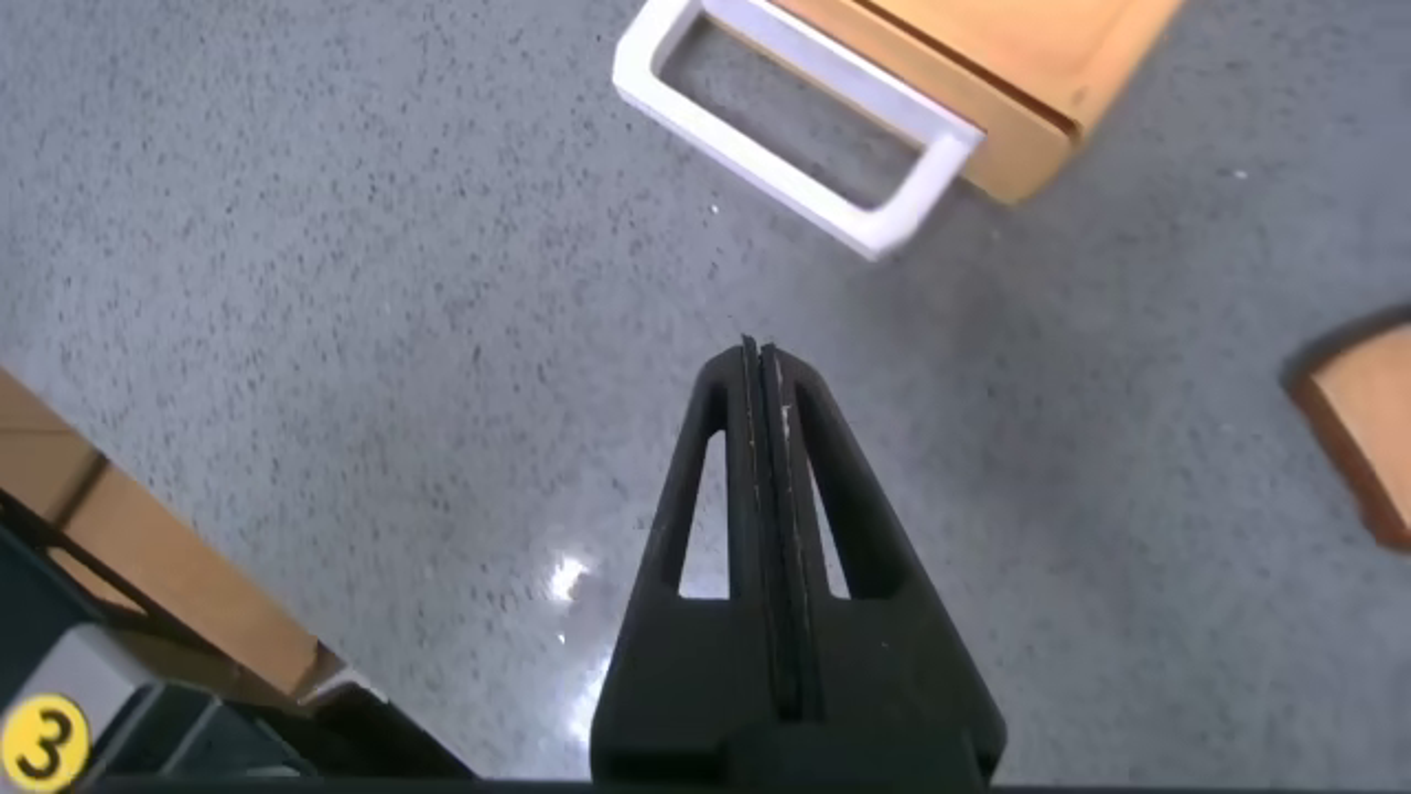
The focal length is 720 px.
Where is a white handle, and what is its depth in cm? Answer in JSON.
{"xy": [874, 230], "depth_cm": 27.9}
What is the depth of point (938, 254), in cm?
31.5
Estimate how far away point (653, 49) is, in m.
0.296
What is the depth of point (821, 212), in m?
0.284
